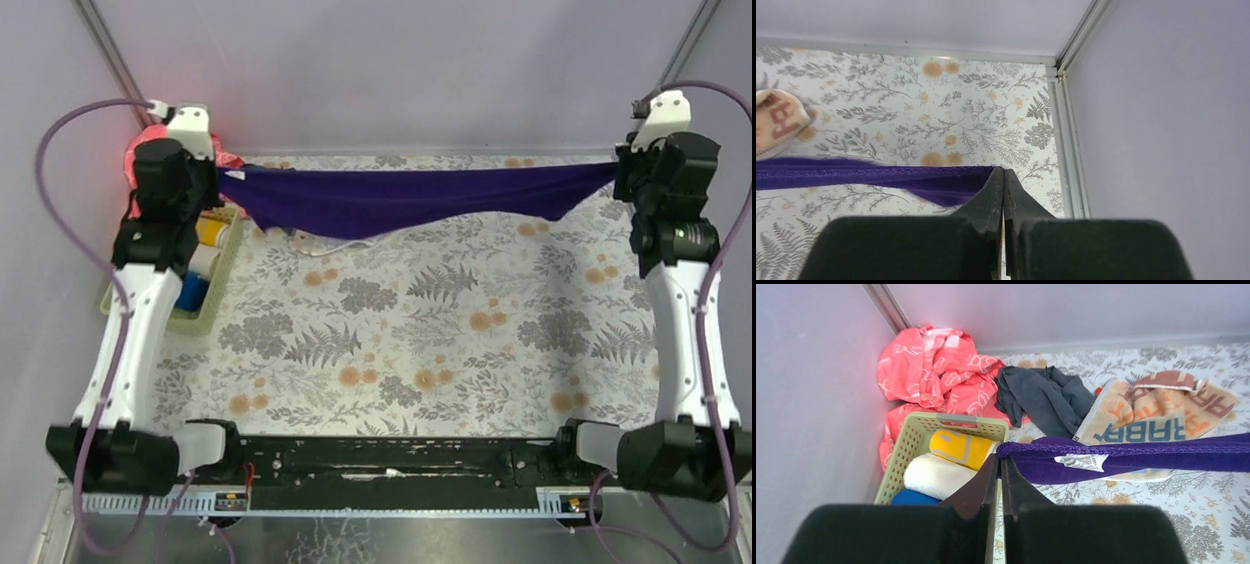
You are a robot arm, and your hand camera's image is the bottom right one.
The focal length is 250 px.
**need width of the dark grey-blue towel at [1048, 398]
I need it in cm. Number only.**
19.6

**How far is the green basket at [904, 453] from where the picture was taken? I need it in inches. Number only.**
19.1

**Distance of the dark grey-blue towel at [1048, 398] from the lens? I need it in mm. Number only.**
490

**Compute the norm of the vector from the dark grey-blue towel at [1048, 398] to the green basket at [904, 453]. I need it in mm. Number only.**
299

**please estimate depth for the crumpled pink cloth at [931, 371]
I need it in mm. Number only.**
489

